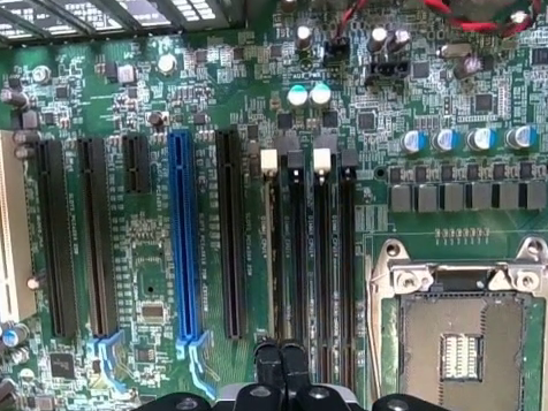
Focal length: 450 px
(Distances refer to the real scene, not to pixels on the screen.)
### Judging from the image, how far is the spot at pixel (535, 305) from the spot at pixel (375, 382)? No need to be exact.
7 centimeters or so.

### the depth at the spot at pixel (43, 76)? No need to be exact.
It's roughly 20 centimeters from the lens.

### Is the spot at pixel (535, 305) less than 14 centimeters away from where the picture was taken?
no

